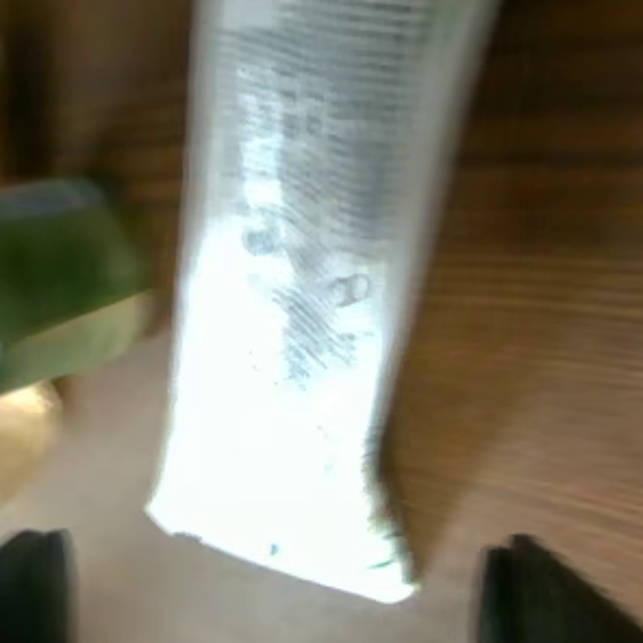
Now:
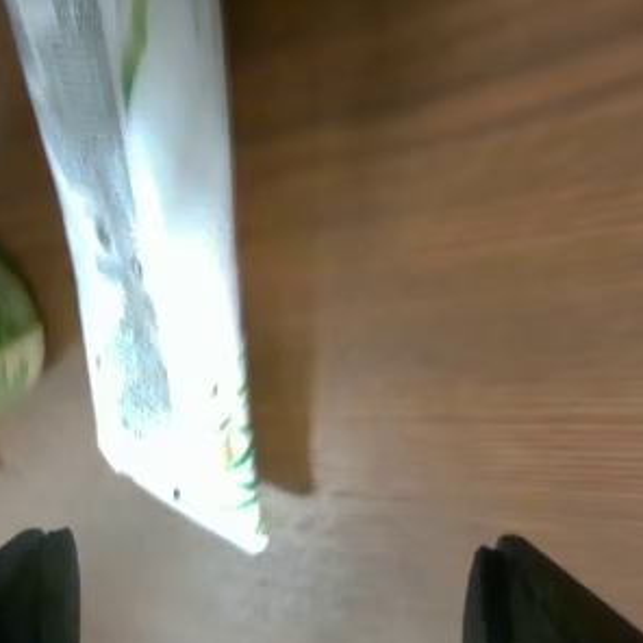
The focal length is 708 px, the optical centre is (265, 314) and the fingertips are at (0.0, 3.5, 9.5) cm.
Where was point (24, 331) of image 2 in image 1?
[123, 292]
